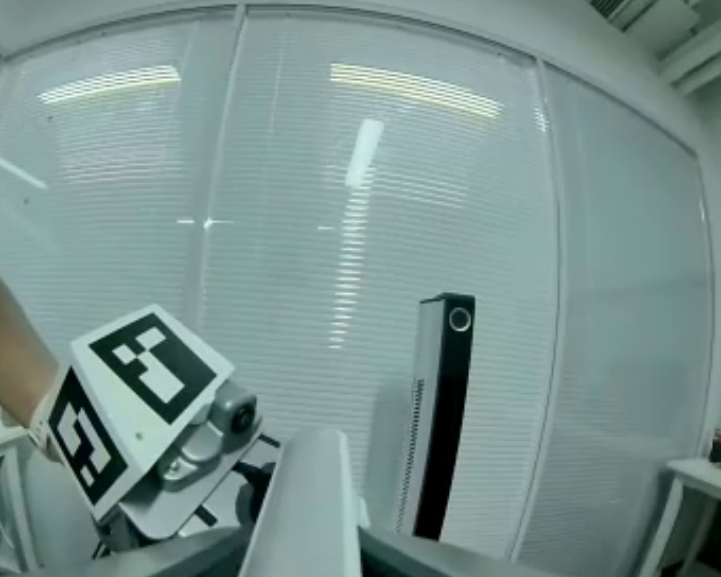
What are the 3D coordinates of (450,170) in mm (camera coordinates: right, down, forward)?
(296, -388, 1080)

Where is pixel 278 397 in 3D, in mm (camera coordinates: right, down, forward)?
(-229, 307, 854)

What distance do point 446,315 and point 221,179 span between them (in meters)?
0.753

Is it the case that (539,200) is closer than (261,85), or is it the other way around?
(261,85)

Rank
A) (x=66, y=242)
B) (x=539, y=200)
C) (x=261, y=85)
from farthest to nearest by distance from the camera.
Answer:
(x=539, y=200)
(x=261, y=85)
(x=66, y=242)

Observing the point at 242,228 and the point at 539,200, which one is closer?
the point at 242,228

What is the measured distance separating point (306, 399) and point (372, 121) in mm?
904

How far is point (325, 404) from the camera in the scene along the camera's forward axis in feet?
2.881

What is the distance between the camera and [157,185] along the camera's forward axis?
890 mm

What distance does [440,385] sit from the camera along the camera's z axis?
62.6cm

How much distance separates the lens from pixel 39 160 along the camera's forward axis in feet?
2.695

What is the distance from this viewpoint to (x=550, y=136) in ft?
3.940

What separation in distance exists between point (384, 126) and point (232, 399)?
1098 millimetres

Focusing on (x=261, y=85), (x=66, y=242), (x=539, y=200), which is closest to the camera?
(x=66, y=242)

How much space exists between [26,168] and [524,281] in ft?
5.855

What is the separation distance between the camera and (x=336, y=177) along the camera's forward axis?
3.282 ft

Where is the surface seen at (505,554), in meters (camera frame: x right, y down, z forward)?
(0.593, 0.928, 0.910)

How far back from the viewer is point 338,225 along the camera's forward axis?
3.196ft

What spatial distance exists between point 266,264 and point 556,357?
3.277ft

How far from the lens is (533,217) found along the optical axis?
43.89 inches

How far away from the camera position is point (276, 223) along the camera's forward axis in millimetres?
940

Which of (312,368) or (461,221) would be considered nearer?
(312,368)

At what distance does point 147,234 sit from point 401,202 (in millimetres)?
776
